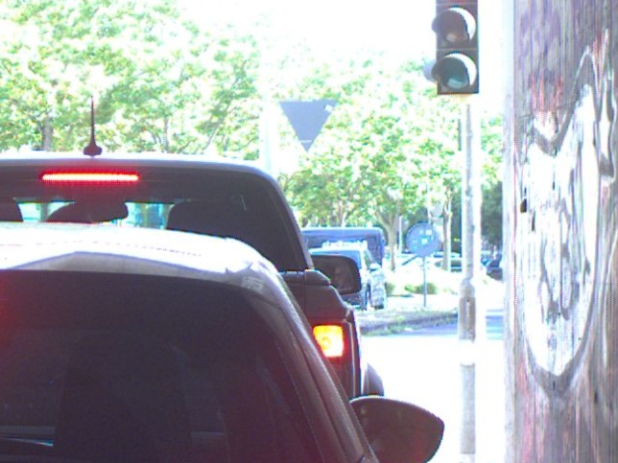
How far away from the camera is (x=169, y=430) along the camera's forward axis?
4.64 metres

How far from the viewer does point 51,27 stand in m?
65.3

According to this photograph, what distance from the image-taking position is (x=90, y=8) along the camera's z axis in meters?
68.7

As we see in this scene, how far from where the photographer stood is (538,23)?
15.6 metres

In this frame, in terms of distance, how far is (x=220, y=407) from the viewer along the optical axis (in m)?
4.66

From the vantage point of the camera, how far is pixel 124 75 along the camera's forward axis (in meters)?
78.1

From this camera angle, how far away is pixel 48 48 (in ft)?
221

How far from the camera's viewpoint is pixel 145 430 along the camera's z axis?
463 centimetres
